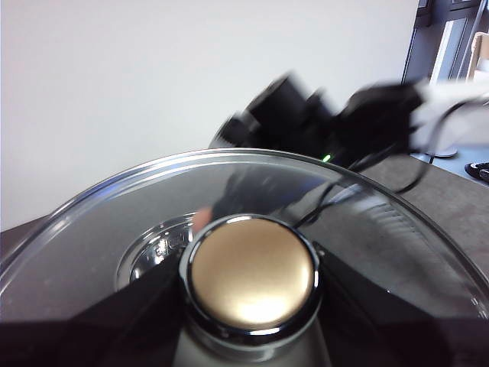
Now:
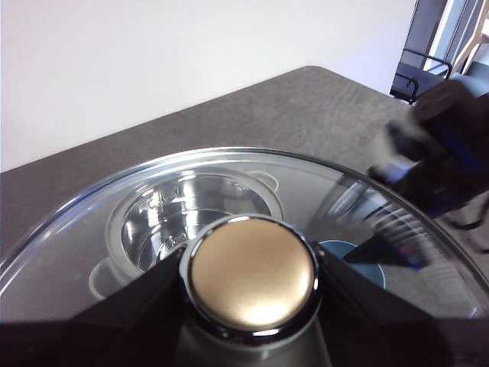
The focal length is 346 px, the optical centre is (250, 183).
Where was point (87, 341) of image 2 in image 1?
on the gripper
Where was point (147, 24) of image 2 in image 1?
[157, 88]
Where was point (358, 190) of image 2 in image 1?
moved
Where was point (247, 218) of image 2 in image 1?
moved
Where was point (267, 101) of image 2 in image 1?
hidden
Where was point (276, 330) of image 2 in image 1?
moved
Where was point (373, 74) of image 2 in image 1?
hidden
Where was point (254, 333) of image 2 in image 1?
moved
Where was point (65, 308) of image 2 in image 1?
hidden
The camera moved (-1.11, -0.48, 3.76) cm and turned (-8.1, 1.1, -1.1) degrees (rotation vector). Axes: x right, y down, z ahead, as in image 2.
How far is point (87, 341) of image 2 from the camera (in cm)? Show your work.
In image 1: it moves with the camera, so can't triangulate
Depth by eye: about 6.2 cm
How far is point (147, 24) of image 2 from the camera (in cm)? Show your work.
In image 1: (157, 88)
Lens distortion: small
Corrected for the turn = (157, 88) rotated by (8.1, -1.1, 1.1) degrees = (147, 30)
Disparity in y = 30 - 24 = 6 px, too small to triangulate
Depth by eye: about 78.0 cm
